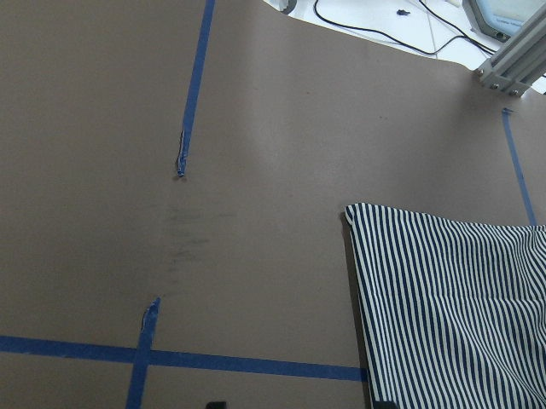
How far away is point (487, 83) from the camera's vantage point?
0.529 m

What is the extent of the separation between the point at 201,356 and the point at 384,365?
14.8cm

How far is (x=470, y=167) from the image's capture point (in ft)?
1.518

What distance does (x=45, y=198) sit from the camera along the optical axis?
0.307 metres

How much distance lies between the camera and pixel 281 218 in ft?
1.183

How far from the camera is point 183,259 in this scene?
31.8 cm

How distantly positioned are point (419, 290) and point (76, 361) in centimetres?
28.4

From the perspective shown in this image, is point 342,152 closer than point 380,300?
No

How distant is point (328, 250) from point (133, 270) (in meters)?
0.167

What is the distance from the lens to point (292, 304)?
32.8cm

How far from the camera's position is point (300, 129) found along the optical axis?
41.3cm

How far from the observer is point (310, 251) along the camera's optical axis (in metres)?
0.355

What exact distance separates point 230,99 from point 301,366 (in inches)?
10.27

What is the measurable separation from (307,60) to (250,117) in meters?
0.119

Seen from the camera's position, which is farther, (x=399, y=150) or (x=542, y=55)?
(x=542, y=55)

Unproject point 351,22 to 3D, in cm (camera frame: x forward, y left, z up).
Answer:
(69.4, -13.7, 32.3)

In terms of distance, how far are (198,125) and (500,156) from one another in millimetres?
367

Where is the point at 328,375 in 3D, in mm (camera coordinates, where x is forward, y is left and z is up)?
(311, -43, -132)

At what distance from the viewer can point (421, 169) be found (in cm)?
43.8

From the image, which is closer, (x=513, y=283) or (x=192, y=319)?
(x=192, y=319)

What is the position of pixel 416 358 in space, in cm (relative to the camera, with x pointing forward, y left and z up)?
(33.5, -12.1, -12.8)

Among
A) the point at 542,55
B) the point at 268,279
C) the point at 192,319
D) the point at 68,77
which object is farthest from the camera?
the point at 542,55

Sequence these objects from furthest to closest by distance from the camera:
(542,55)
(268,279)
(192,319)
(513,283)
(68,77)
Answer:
(542,55), (513,283), (68,77), (268,279), (192,319)
